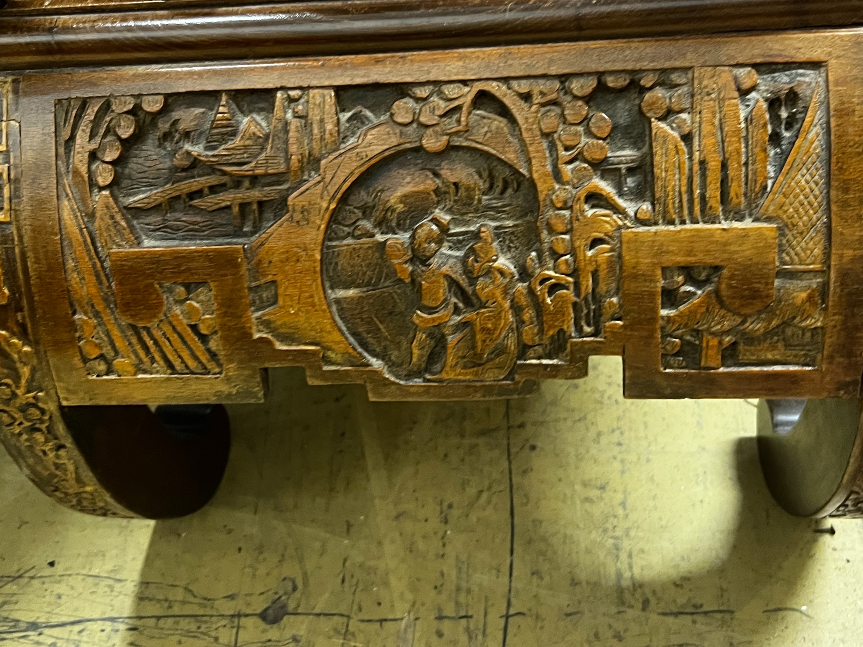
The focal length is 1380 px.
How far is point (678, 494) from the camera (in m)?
0.97
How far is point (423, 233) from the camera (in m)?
0.75
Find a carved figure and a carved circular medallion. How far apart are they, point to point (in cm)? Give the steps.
Carved figure: pixel (429, 292), depth ~ 75.2 cm
Carved circular medallion: pixel (432, 264), depth ~ 75.1 cm
Offset across the image ~ 1.6 cm
Depth offset = 75.2 - 75.1 = 0.1 cm
Distance = sqrt(offset across the image**2 + depth offset**2) = sqrt(1.6**2 + 0.1**2) = 1.6 cm
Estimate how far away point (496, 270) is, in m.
0.75
